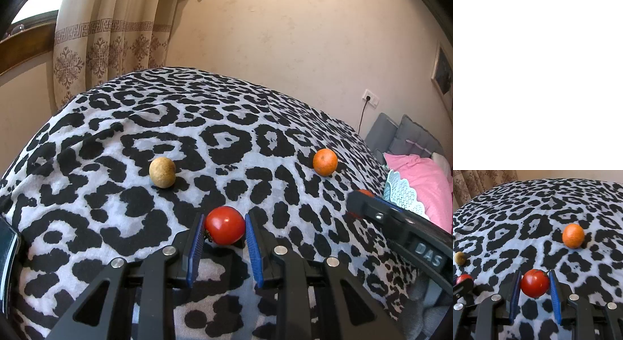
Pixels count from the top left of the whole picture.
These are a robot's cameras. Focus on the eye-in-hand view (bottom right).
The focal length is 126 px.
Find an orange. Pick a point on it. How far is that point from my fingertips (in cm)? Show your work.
Where the fingertips would meet: pixel (534, 277), depth ≈ 12.9 cm
Orange: pixel (573, 235), depth ≈ 18.8 cm
Ahead = object depth - fingertip depth = 18.8 - 12.9 = 5.9 cm
Right of the fingertips ≈ 6.0 cm
Down from the fingertips ≈ -4.7 cm
Distance = √(ahead² + right² + down²) = √(5.9² + 6.0² + (-4.7)²) = 9.6 cm
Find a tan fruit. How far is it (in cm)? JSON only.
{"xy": [460, 258], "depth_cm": 21.9}
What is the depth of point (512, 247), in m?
0.235
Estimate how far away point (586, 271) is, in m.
0.171
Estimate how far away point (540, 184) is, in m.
0.417
